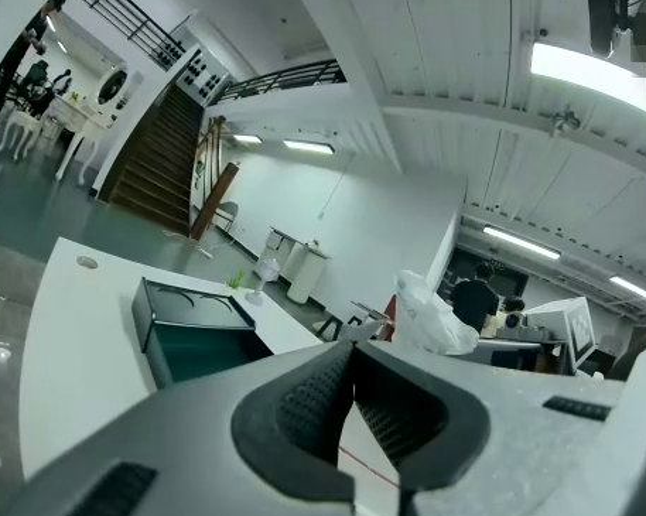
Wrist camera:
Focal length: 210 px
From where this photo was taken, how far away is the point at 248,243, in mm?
4135

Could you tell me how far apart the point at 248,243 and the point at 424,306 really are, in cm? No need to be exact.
429

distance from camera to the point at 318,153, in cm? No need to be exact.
383

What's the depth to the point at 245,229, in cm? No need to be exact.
427

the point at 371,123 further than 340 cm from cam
no

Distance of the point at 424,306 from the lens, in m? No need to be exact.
0.15

